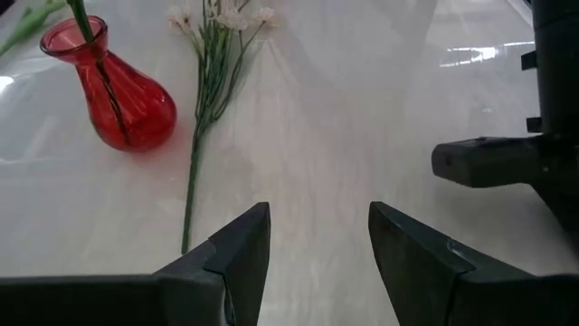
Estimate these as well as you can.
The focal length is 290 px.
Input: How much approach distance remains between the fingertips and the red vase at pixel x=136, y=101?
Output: Approx. 136 mm.
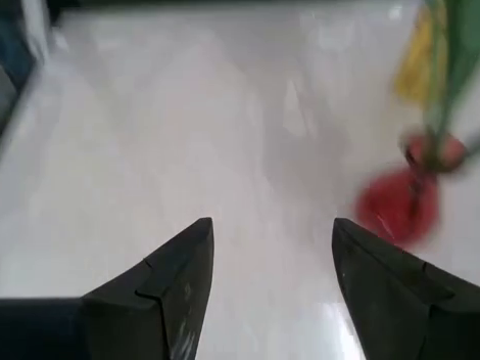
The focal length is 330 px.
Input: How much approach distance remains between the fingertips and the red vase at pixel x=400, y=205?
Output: Approx. 141 mm.
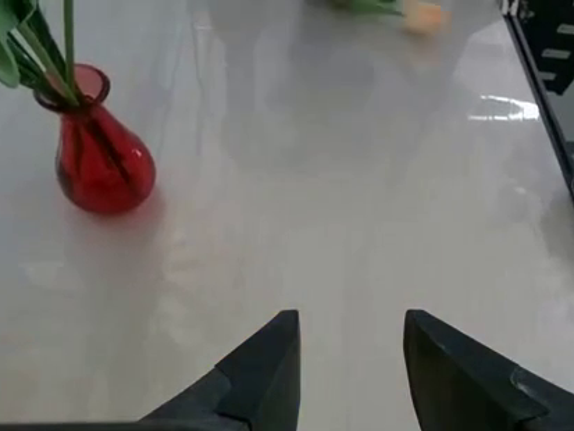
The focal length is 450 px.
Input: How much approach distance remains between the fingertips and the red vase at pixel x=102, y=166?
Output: Approx. 218 mm.
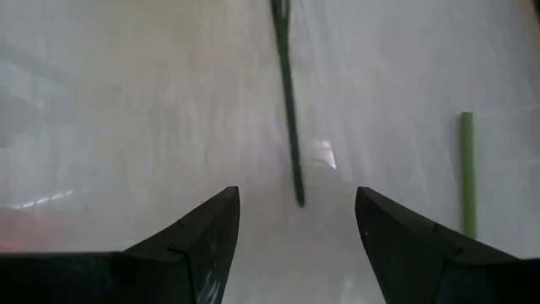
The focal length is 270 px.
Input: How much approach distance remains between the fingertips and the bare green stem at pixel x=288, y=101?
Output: Approx. 51 mm.
